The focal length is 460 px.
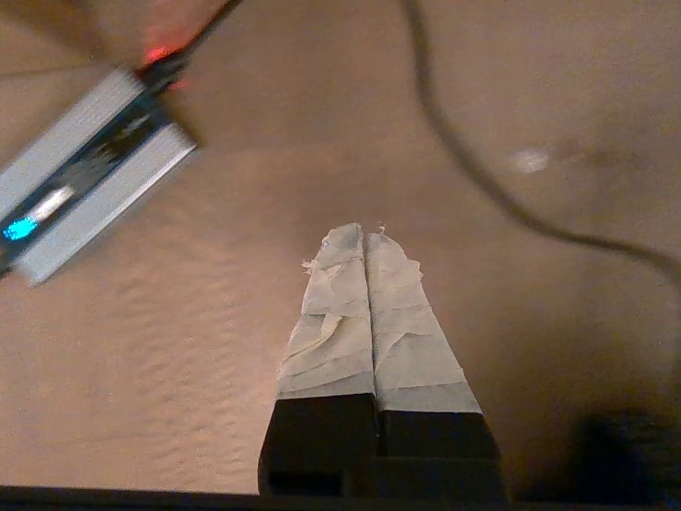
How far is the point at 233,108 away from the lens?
1.658ft

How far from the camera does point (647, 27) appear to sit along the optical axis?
1.767 feet

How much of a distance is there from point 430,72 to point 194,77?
26.0 cm

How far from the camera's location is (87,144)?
44.9 centimetres

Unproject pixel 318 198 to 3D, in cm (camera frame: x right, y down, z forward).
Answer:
(-2.6, -6.6, 53.6)

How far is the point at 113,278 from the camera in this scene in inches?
20.97

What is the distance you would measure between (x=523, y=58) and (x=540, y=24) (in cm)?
3.9

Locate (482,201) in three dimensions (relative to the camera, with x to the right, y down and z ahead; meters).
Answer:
(0.167, -0.064, 0.559)

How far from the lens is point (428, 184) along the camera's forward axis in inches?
21.54

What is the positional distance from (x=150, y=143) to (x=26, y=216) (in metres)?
0.15

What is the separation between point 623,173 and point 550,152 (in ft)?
0.32

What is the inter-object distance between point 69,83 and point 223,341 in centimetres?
33.8

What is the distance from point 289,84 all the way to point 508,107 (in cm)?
25.2

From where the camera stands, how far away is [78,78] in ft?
1.57

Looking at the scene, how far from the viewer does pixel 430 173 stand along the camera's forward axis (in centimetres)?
54.5

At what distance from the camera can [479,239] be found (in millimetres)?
568

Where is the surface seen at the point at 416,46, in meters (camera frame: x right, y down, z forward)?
(0.083, -0.230, 0.514)

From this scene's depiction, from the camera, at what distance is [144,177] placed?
463 mm
